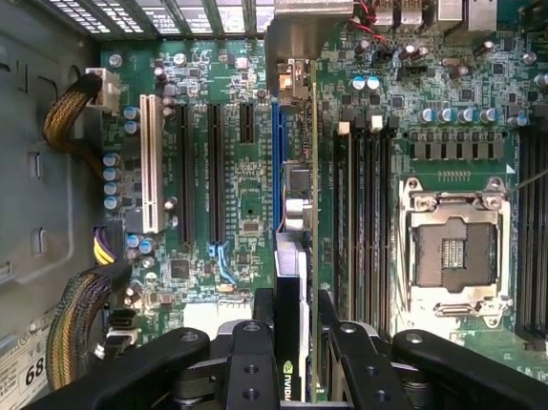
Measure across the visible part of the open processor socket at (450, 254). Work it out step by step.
Actual size ≈ 9.4 cm
Edge pixels: (450, 193), (451, 331)
Size in pixels = √((451 - 450)² + (331 - 193)²) = 138 px
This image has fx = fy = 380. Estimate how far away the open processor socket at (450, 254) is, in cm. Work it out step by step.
Depth = focal length · actual size / size in pixels = 380 · 9.4 / 138 = 25.9 cm
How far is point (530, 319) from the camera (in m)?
0.25
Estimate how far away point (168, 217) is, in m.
0.25
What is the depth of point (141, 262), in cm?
24.8
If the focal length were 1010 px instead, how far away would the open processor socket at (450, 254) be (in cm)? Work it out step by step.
Depth = focal length · actual size / size in pixels = 1010 · 9.4 / 138 = 68.8 cm
